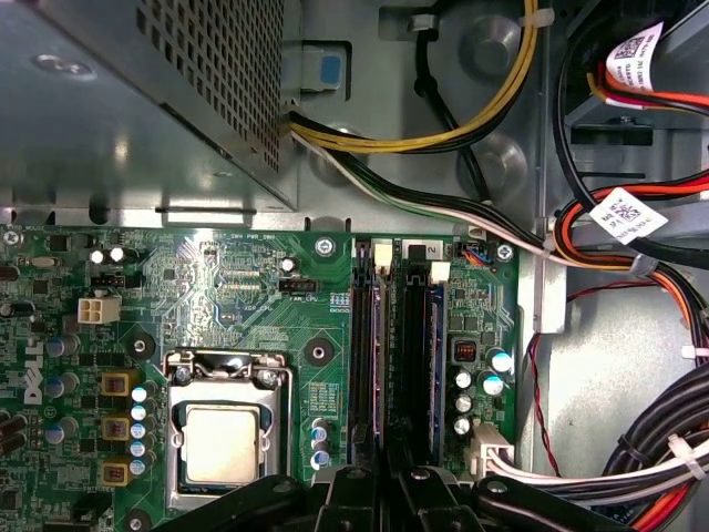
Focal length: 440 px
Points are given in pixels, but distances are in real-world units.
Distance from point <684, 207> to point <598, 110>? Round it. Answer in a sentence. The direct distance between point <598, 110> and point <684, 207> works out to 7 cm.
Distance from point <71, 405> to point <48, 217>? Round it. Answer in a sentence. The direct distance between point <48, 217> and point <71, 405> works out to 8 cm.
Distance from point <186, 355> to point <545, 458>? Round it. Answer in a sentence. The direct distance between point <545, 458> and point <186, 355> works out to 16 cm.
